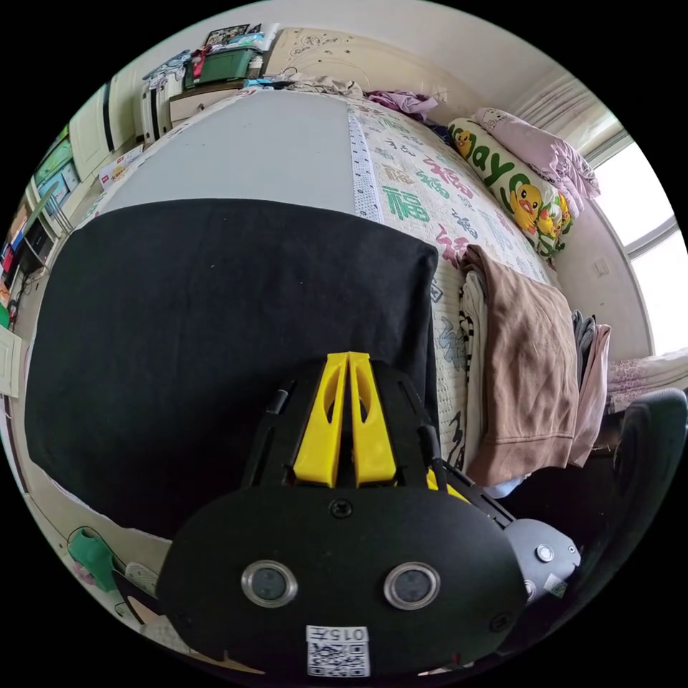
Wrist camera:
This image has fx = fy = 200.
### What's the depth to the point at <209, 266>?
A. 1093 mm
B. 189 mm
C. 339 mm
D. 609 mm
B.

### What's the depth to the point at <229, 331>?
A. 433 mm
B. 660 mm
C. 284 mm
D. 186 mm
D.

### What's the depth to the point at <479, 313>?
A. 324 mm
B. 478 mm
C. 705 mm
A.

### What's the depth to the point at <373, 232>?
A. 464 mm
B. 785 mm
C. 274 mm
C.

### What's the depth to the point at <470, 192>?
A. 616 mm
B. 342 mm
A.

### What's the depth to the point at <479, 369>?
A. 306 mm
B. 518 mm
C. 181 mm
A.

